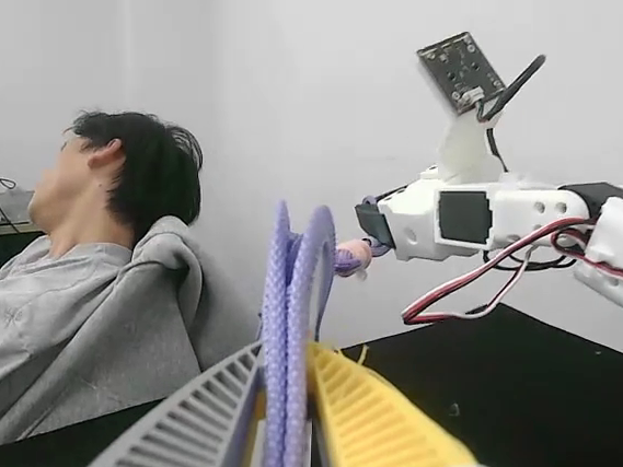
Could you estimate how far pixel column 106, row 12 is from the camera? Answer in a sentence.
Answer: Pixel column 106, row 12 appears at a camera distance of 174.1 centimeters.
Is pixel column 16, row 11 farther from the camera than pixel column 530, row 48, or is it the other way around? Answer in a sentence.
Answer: Of pixel column 16, row 11 and pixel column 530, row 48, the more remote from the camera is pixel column 16, row 11.
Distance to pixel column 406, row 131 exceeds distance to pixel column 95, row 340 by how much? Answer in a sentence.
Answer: With pixel column 95, row 340 set to zero depth, pixel column 406, row 131 sits at 44.3 centimeters.
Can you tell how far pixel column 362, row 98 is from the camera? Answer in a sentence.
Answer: Relative to the camera, pixel column 362, row 98 sits at a depth of 105.6 centimeters.
